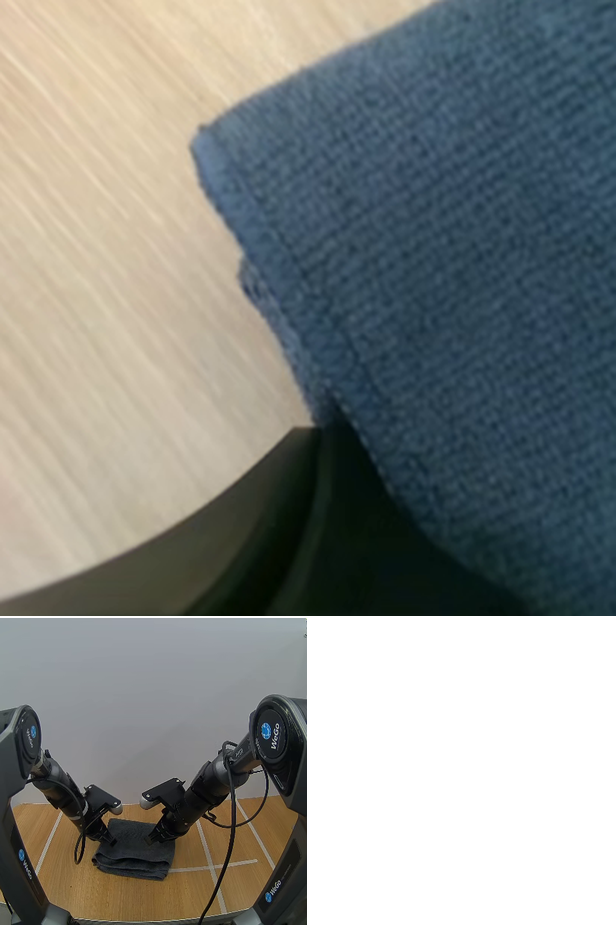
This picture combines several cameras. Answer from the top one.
Could you check if point 161,45 is closer to the camera than 20 cm? Write 1 for yes and 0 for no.
1
how far away is point 473,481 from the camera in this shot
It's roughly 9 cm from the lens.
Which is farther from the spot the photo was taken from, point 64,295 or point 411,62?
I think point 64,295.
